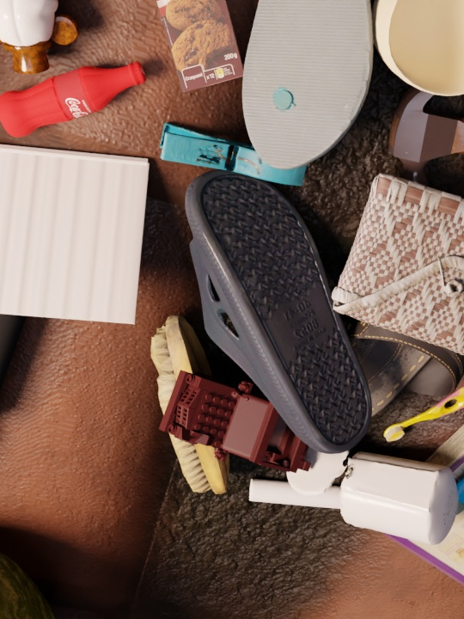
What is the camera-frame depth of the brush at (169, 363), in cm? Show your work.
Edges: (171, 315), (206, 492)
True span across the line of sight: about 17.3 cm
Span in the image = sqrt((206 - 171)^2 + (492 - 315)^2) = 180 px
Focal length: about 790 px
Depth = focal length * true span / span in the image = 790 * 17.3 / 180 = 75.9 cm
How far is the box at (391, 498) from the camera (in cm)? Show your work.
Edges: (340, 484), (456, 513)
True span across the line of sight: about 11.9 cm
Span in the image = sqrt((456 - 340)^2 + (513 - 484)^2) = 120 px
Depth = focal length * true span / span in the image = 790 * 11.9 / 120 = 78.3 cm
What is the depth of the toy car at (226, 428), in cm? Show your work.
Edges: (163, 415), (310, 462)
True span across the line of sight: about 14.2 cm
Span in the image = sqrt((310 - 163)^2 + (462 - 415)^2) = 154 px
Depth = focal length * true span / span in the image = 790 * 14.2 / 154 = 72.8 cm
